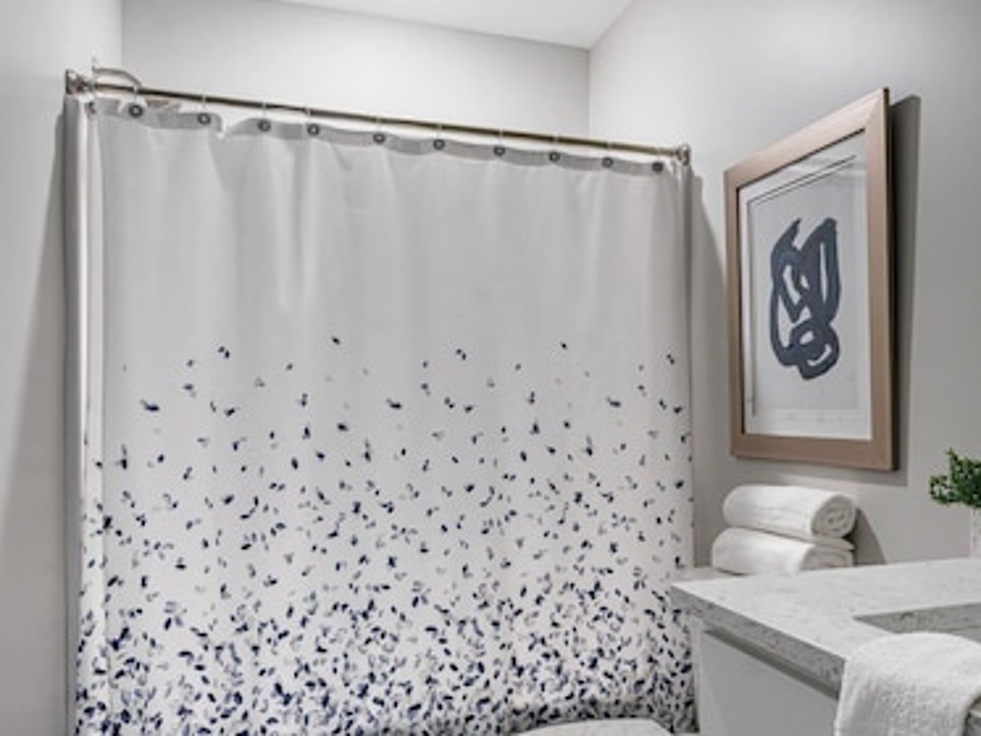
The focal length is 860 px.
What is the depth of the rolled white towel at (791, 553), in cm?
183.4
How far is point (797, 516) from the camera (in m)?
1.830
